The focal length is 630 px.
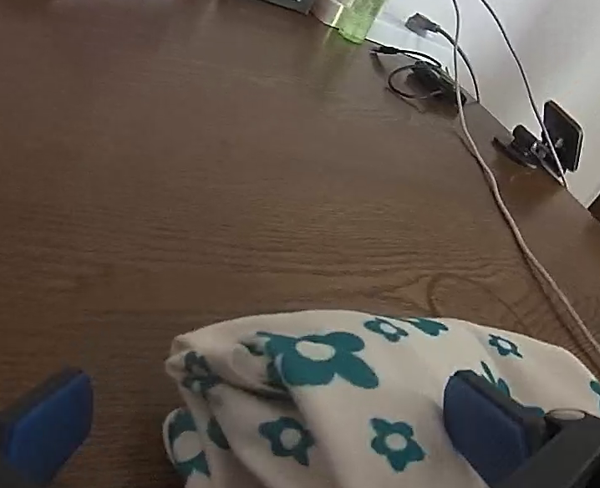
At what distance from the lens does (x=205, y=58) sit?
456 millimetres

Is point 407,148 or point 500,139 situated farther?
point 500,139

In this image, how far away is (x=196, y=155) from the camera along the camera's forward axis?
336mm

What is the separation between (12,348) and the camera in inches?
7.27

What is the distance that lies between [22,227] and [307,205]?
0.17 m

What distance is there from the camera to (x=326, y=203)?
0.36m

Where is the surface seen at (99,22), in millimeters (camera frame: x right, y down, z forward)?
(-147, -164, 422)

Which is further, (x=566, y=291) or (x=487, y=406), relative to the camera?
(x=566, y=291)

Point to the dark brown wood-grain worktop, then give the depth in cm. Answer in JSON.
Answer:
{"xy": [19, 170], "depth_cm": 25.4}

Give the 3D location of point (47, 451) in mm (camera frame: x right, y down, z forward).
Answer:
(-49, 41, 110)

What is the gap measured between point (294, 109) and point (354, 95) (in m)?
0.11

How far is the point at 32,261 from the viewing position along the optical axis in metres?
0.22

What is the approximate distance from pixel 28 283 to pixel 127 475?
0.08 meters

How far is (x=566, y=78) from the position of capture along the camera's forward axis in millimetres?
1106

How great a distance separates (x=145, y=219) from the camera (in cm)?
27.0

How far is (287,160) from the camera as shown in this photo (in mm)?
383

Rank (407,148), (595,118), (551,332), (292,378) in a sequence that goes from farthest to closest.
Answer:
(595,118)
(407,148)
(551,332)
(292,378)

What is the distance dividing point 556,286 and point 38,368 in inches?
14.05
